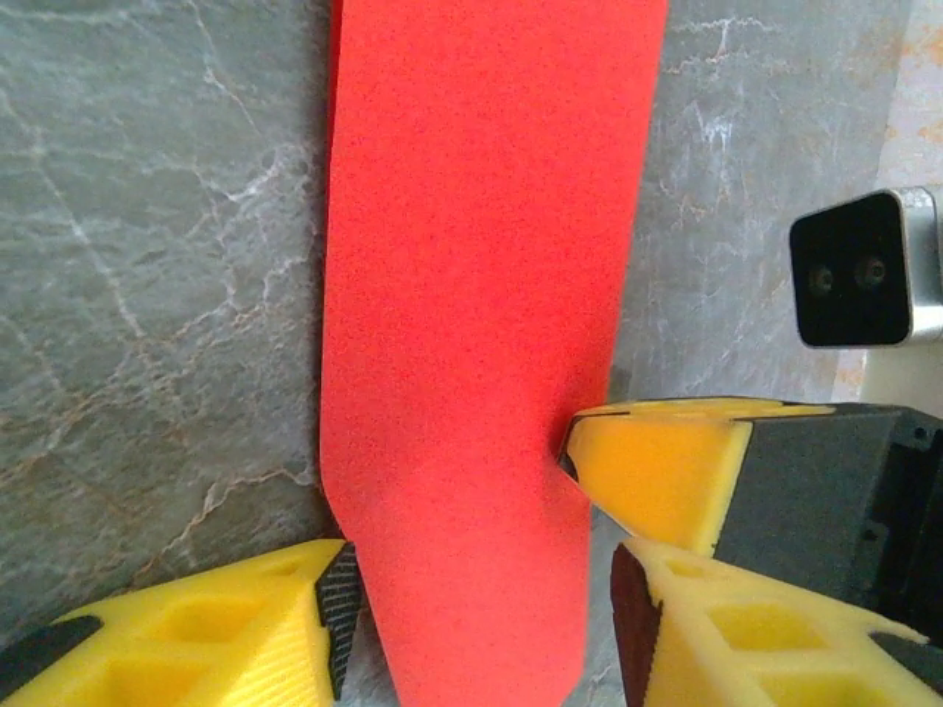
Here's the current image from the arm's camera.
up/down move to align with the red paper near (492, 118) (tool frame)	up: 6 cm
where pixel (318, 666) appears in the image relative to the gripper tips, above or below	below
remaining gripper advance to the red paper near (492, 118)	5 cm
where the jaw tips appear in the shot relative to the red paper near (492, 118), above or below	below
